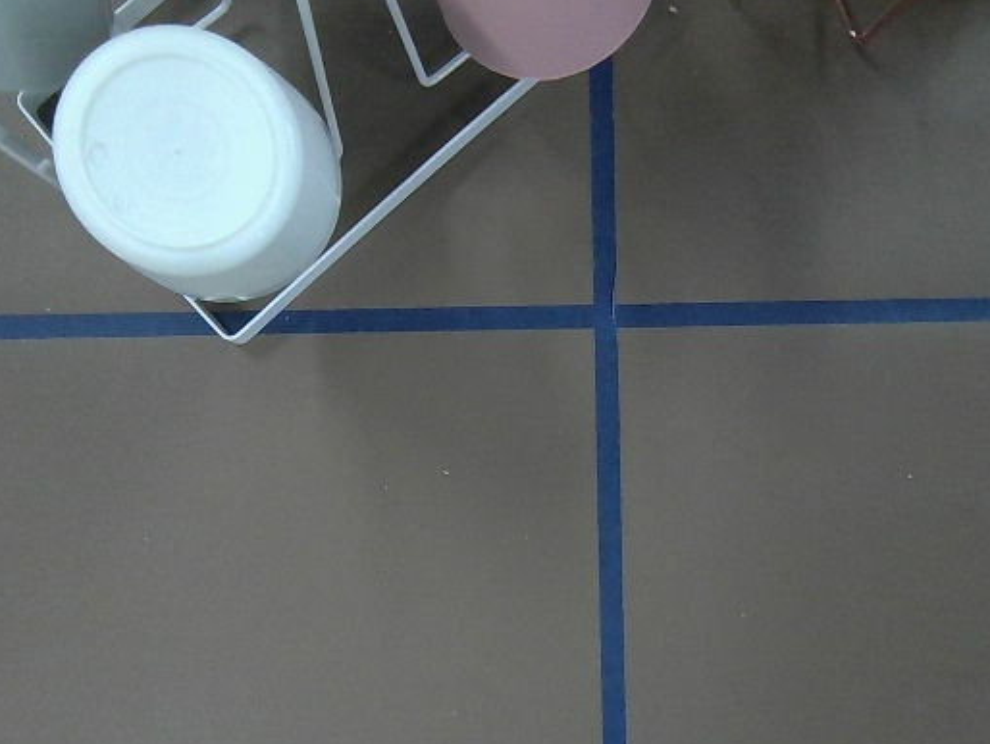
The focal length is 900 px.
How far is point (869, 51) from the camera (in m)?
0.37
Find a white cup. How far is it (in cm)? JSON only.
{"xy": [197, 162], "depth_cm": 20.8}
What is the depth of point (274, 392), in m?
0.36
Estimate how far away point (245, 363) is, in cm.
36.4
